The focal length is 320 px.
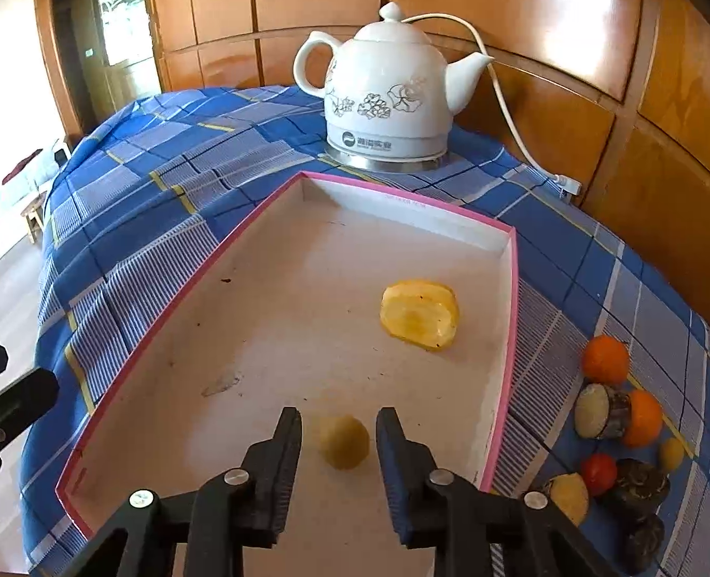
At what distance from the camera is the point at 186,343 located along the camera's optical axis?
7.15 inches

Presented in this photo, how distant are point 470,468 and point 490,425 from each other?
2.4 centimetres

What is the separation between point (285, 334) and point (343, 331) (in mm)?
35

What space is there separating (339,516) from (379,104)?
1.108ft

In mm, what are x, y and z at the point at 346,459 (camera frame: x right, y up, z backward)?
(-4, -82, -137)

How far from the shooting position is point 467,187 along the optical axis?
13.04 inches

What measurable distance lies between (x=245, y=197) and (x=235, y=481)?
275 mm

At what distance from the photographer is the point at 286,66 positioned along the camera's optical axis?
0.606m

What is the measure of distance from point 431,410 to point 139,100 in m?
0.951

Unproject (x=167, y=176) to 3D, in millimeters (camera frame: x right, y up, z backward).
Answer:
(-230, 149, -334)

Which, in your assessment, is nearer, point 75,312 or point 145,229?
point 75,312

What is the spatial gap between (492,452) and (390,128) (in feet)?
0.992

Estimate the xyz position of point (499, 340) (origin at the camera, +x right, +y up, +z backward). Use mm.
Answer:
(88, -29, -178)

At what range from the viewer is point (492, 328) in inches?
7.74

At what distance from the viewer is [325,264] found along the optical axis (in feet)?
0.759

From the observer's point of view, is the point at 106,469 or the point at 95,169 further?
the point at 95,169

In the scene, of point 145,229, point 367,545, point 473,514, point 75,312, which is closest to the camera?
point 473,514

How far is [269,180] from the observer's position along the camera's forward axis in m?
0.317

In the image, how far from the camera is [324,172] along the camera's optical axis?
33.6 centimetres

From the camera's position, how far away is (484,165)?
38.2 cm

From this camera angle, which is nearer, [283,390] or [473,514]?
[473,514]

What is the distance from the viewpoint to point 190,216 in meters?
0.286

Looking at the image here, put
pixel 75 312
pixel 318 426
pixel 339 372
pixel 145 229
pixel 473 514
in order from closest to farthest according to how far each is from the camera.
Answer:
1. pixel 473 514
2. pixel 318 426
3. pixel 339 372
4. pixel 75 312
5. pixel 145 229
